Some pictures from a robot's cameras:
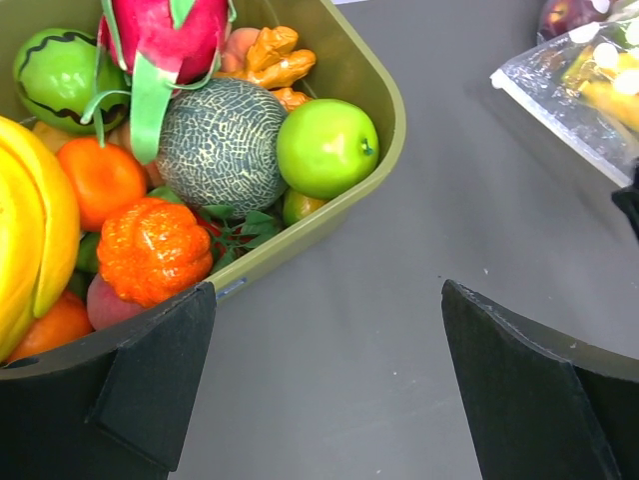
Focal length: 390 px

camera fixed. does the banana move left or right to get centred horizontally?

Right.

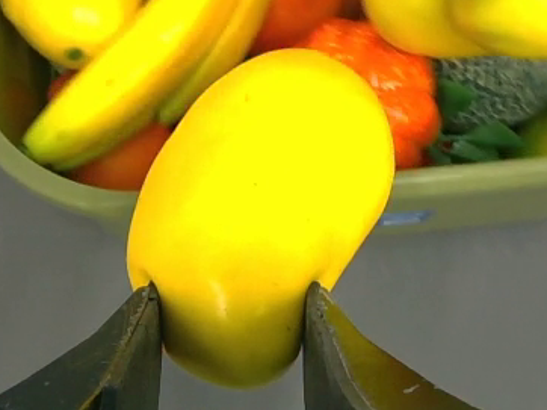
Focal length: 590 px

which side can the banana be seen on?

Left.

